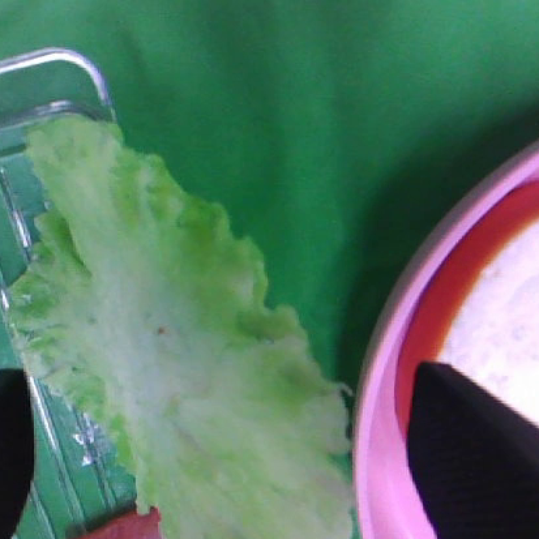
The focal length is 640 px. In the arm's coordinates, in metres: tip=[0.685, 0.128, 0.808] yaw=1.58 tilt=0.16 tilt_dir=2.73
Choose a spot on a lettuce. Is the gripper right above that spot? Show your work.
Lettuce: at (141, 317)
Where the gripper would land: (216, 395)
Error right in the image: about -0.016 m
Error up in the image: about 0.009 m
Image right, in the arm's axes = (cos(yaw), sin(yaw)) = (cos(1.58), sin(1.58)) = (-0.009, 1.000)
Image up, in the arm's axes = (-sin(yaw), cos(yaw)) = (-1.000, -0.009)
Move = error right * image right + error up * image up = -0.016 * (-0.009, 1.000) + 0.009 * (-1.000, -0.009) = (-0.009, -0.016) m
Goal = tip + move = (0.685, 0.128) + (-0.009, -0.016) = (0.676, 0.112) m
Distance to move = sqrt((-0.009)^2 + (-0.016)^2) = 0.018 m
Lined up (within 0.02 m)? 0.018 < 0.02, so yes
